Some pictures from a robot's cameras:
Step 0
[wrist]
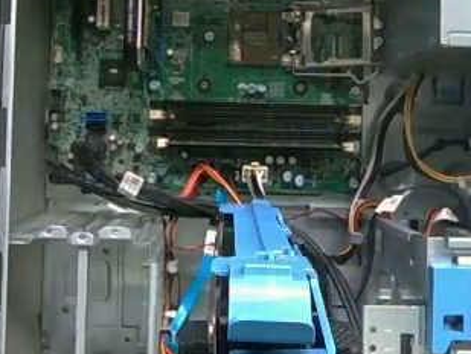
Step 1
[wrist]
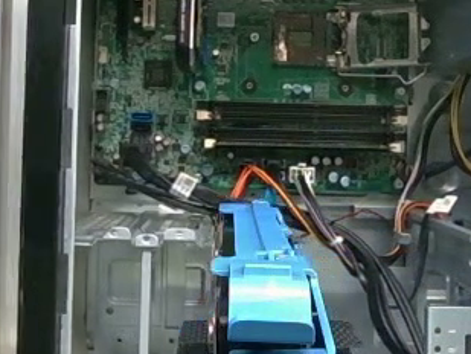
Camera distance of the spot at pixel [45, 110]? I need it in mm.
308 millimetres

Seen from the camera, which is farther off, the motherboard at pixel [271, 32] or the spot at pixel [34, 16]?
the motherboard at pixel [271, 32]

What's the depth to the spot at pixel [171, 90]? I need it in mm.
464 millimetres

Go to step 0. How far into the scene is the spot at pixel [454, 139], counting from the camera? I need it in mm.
482 millimetres

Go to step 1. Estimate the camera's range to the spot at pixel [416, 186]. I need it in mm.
479 millimetres

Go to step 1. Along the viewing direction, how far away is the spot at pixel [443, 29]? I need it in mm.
422 millimetres

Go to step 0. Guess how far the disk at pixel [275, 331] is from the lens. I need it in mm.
128 millimetres

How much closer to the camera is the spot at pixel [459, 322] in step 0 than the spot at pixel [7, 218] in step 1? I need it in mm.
155 millimetres

